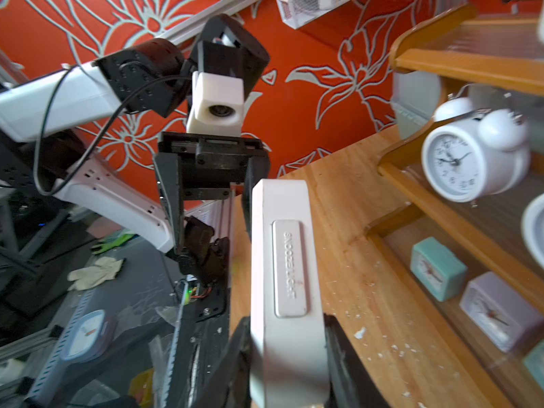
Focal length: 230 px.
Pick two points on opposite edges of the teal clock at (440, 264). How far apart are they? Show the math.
True span ≈ 6.5 cm
Edge pixels: (421, 283), (453, 253)
Span in the image = √((453 - 421)² + (283 - 253)²) = 44 px
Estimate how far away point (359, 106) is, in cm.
71.6
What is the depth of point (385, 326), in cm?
34.9
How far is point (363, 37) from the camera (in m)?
0.61
